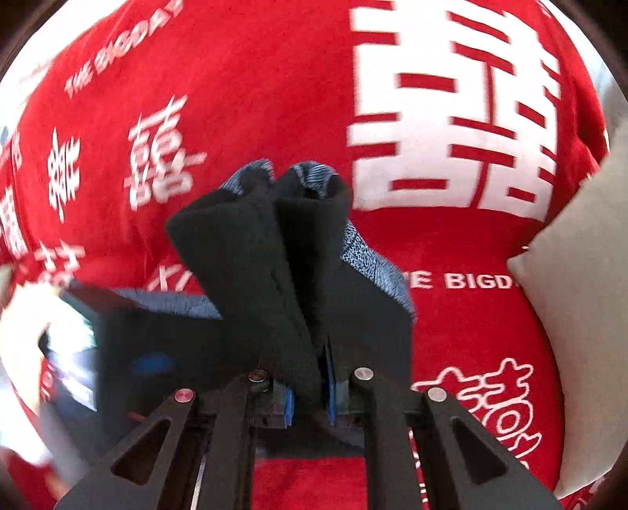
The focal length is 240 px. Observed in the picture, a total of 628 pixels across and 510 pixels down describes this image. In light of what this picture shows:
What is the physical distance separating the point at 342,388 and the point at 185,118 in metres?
0.318

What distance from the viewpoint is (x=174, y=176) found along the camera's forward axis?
0.882 ft

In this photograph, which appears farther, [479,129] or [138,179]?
[138,179]

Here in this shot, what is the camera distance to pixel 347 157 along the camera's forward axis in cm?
24.1

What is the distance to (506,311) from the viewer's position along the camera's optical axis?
9.08 inches

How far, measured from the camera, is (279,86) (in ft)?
0.673

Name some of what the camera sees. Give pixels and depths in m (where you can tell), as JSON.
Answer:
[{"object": "beige cushion", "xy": [580, 294]}, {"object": "red blanket", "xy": [274, 98], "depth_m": 0.213}]

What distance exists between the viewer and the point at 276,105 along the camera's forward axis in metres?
0.217

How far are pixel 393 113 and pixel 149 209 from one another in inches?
13.97

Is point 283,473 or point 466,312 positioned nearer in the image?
point 283,473

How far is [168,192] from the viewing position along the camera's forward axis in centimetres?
28.3

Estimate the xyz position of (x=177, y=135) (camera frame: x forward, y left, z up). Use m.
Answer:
(0.240, 0.166, 0.165)

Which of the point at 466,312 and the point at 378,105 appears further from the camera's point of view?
the point at 466,312

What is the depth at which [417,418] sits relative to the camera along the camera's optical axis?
0.062 meters

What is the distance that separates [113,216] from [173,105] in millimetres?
238

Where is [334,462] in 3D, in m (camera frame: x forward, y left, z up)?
(0.159, -0.022, -0.170)

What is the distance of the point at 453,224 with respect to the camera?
0.283m

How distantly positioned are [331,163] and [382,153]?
5.8cm
